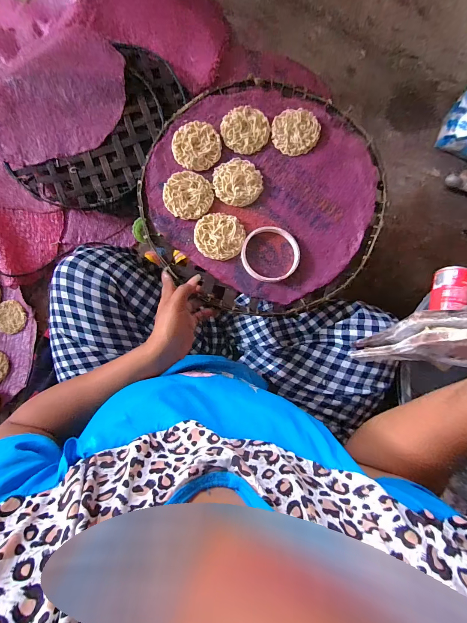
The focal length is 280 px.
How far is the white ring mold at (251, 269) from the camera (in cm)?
43.7
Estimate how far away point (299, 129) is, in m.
0.460
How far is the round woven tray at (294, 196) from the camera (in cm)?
44.8
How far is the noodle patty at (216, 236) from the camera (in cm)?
43.6
